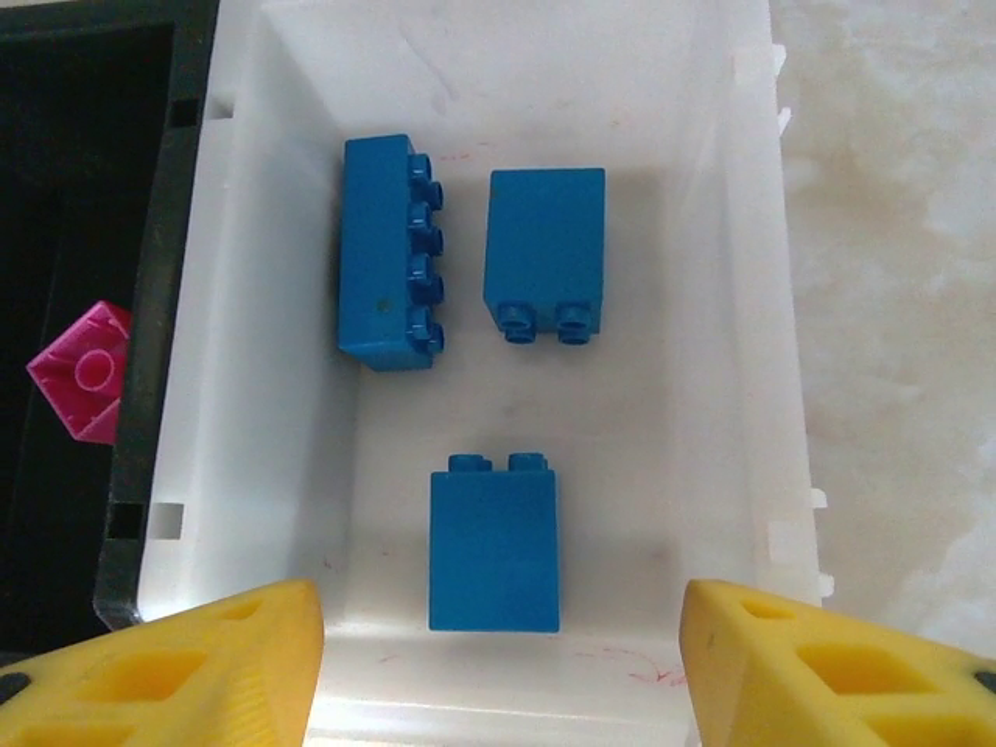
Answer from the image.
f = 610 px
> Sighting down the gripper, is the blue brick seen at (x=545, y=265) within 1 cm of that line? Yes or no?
No.
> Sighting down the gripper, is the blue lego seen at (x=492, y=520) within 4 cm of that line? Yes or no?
Yes.
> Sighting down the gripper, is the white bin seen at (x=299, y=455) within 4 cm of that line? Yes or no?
No.
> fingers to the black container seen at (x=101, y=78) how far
17.1 cm.
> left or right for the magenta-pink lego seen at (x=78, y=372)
Left.
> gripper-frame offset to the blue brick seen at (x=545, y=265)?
1.2 cm to the right; 2.9 cm up; 9.1 cm forward.
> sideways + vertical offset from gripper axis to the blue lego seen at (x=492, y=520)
0.2 cm to the left; 2.5 cm down.
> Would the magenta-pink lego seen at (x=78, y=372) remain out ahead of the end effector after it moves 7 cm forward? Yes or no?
Yes.
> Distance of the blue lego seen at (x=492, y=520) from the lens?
15.1 cm.
